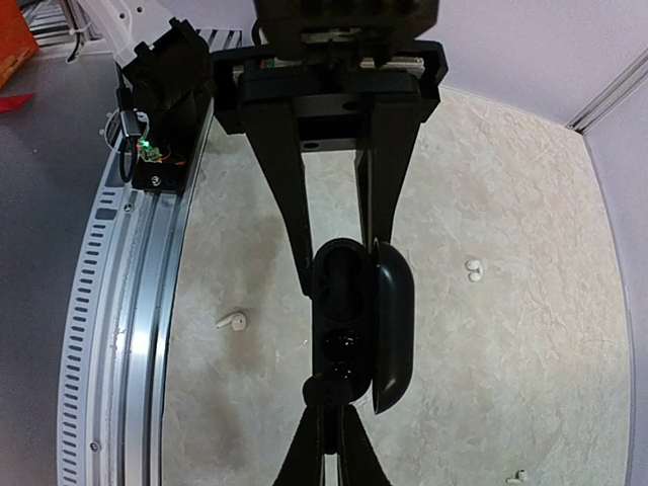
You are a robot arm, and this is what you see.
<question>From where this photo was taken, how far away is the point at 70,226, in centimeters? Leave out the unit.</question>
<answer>34.3</answer>
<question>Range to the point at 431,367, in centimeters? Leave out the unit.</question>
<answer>36.2</answer>
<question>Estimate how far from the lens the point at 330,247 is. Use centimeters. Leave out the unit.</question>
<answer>13.4</answer>
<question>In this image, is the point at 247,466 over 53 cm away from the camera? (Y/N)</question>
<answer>N</answer>
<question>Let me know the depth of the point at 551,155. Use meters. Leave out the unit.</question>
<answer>0.524</answer>
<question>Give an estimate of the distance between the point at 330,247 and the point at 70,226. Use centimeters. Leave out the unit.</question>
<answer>37.7</answer>
